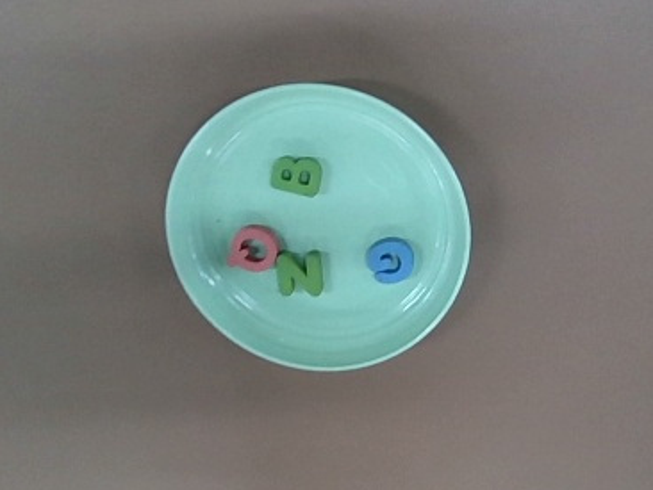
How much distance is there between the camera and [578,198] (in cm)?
43.8

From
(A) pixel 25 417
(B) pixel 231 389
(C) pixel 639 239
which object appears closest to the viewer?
(C) pixel 639 239

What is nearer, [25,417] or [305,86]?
[305,86]

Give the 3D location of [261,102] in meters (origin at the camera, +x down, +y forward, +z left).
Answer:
(-0.087, 0.433, 0.038)

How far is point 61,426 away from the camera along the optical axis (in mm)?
572

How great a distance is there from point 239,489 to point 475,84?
0.370 m

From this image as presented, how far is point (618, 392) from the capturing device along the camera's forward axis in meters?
0.484

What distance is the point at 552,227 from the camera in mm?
448

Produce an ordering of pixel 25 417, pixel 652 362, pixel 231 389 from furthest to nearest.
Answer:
pixel 25 417 > pixel 231 389 > pixel 652 362

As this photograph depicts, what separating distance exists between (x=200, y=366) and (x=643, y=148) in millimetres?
349

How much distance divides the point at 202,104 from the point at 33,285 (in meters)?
0.191

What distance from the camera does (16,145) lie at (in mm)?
489

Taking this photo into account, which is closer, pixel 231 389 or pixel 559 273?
pixel 559 273

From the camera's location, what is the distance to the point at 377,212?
1.515 ft

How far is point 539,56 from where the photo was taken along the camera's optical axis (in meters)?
0.412

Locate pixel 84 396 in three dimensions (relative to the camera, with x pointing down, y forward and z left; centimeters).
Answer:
(11.8, 55.7, 18.6)

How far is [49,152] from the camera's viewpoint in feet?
1.598

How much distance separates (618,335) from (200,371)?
0.309 metres

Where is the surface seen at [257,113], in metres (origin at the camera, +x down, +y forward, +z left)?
(-0.082, 0.443, 0.041)

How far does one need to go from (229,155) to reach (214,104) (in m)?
0.034

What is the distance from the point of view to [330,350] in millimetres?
493

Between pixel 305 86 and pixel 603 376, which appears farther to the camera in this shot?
pixel 603 376

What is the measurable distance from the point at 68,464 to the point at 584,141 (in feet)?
1.554
